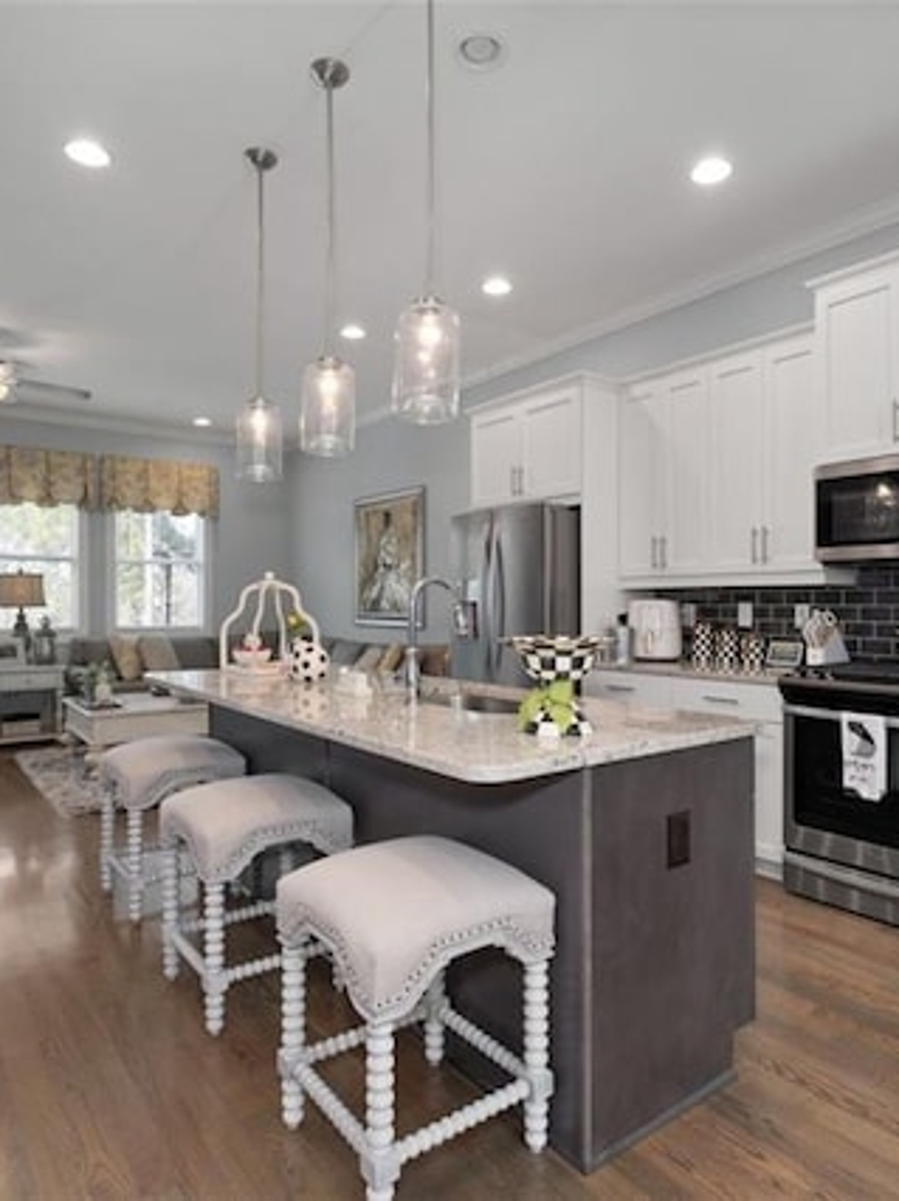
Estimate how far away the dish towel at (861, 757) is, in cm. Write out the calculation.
Opposite edges: (864, 714), (867, 801)
True size ≈ 31.5 cm
Apparent size = sqrt((867 - 864)^2 + (801 - 714)^2) = 87 px
Focal length ≈ 800 px
Depth = focal length * true size / apparent size = 800 * 31.5 / 87 = 289.7 cm
